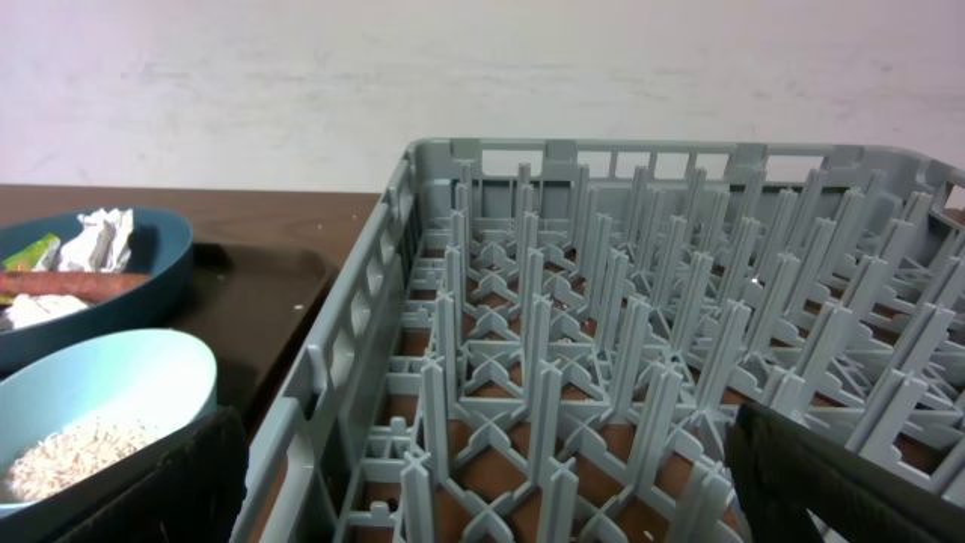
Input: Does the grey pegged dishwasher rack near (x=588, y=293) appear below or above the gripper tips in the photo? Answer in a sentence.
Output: In the photo, the grey pegged dishwasher rack near (x=588, y=293) is above the gripper tips.
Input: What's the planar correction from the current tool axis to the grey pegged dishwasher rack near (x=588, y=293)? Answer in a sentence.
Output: The in-plane displacement from the gripper axis to the grey pegged dishwasher rack near (x=588, y=293) amounts to 8.7 centimetres right and 10.9 centimetres down.
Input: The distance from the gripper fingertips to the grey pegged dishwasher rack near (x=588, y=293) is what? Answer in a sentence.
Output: The straight-line distance between the gripper tips and the grey pegged dishwasher rack near (x=588, y=293) is 30.9 centimetres.
